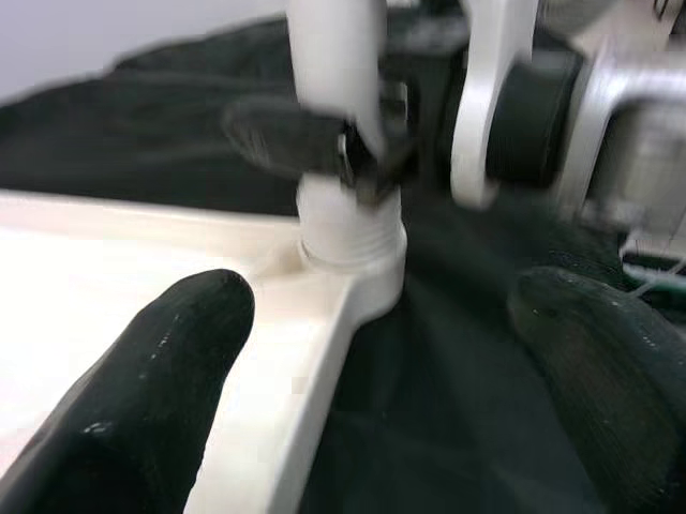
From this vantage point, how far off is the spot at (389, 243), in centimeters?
About 22.6 centimeters
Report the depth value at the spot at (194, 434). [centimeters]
About 6.9 centimeters
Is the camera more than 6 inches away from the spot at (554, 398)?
No
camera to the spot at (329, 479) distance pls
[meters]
About 0.185 meters
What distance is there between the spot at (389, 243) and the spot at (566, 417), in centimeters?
About 15.1 centimeters
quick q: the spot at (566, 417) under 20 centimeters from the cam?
Yes
